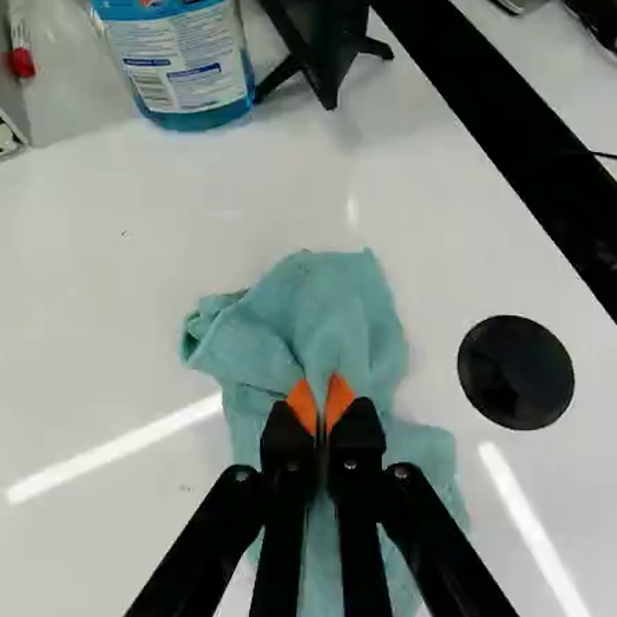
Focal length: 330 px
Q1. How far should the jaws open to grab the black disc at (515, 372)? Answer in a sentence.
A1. Width-wise, the black disc at (515, 372) comes in at 9.0 centimetres.

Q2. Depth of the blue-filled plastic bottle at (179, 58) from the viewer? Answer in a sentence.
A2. The blue-filled plastic bottle at (179, 58) sits 25.5 centimetres from the camera.

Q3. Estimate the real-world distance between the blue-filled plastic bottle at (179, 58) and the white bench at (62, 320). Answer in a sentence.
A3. Measured point to point, the blue-filled plastic bottle at (179, 58) and the white bench at (62, 320) are 22.6 centimetres apart.

